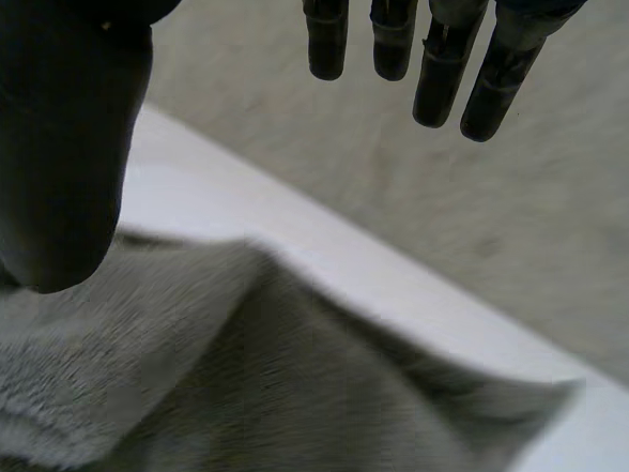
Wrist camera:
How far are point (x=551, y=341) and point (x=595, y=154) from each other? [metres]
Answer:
A straight line from point (x=551, y=341) to point (x=595, y=154) would be 0.243 m long.
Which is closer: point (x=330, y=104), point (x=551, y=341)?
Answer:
Of point (x=330, y=104) and point (x=551, y=341), the camera is closer to point (x=551, y=341).
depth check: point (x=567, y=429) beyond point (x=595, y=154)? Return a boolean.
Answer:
False
